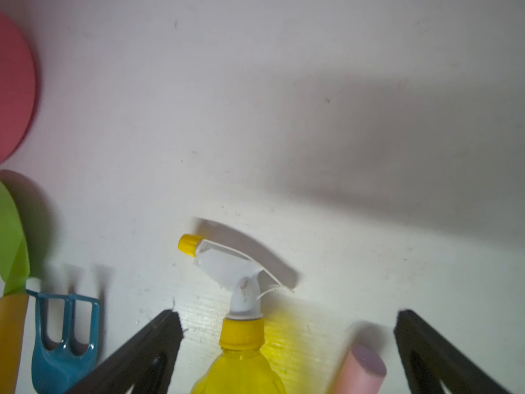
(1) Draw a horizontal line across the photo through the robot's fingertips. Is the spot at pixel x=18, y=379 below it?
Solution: yes
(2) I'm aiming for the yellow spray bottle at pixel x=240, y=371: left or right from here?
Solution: left
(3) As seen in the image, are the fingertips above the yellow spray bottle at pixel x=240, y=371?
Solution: yes
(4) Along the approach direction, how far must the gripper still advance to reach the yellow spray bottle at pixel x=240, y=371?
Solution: 0.7 inches
